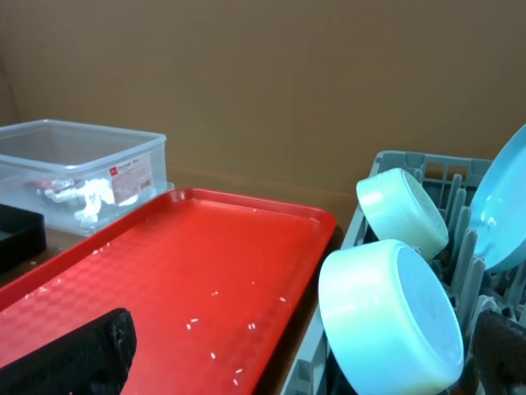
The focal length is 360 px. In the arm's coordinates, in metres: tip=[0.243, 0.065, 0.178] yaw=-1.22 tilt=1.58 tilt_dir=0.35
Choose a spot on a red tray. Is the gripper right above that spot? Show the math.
Red tray: pixel (204, 262)
Spot straight below the gripper: below the picture
Offset right in the picture: about -0.121 m
Offset up in the picture: about 0.299 m
Picture right, in the arm's axes = (cos(yaw), sin(yaw)) = (cos(-1.22), sin(-1.22)) = (0.344, -0.939)
Picture up, in the arm's axes = (-sin(yaw), cos(yaw)) = (0.939, 0.344)
Move = offset right * picture right + offset up * picture up = -0.121 * (0.344, -0.939) + 0.299 * (0.939, 0.344) = (0.239, 0.216) m
Target = tip + move = (0.243, 0.065) + (0.239, 0.216) = (0.482, 0.281) m
Distance to move = sqrt(0.239^2 + 0.216^2) = 0.322 m
Lined up (within 0.02 m)? 0.322 >= 0.02, so no
